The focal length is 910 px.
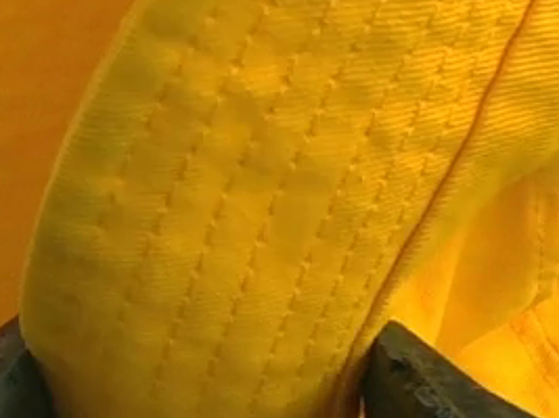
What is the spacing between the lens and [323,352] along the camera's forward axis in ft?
0.407

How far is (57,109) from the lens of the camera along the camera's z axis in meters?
0.145

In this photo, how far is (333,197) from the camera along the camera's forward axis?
0.118 m

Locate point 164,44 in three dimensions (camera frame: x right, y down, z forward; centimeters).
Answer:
(-1.4, -1.9, 10.7)

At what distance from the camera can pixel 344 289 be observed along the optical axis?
12.2cm

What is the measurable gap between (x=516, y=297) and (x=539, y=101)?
5.6 cm

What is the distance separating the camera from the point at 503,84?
125 millimetres

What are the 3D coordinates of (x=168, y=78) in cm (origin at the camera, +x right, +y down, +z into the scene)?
(-1.3, -1.6, 10.8)

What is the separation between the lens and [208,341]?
0.118m

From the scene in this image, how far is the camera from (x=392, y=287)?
126 mm

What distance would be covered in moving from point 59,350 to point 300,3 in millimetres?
55

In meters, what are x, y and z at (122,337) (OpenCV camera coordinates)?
(-0.021, 0.017, 0.116)

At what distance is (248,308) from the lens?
0.389 ft

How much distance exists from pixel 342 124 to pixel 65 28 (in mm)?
52

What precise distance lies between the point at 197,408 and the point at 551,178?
0.272 feet

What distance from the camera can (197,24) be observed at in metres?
0.108

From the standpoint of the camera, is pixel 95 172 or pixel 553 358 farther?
pixel 553 358

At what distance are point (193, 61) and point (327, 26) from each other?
1.8cm
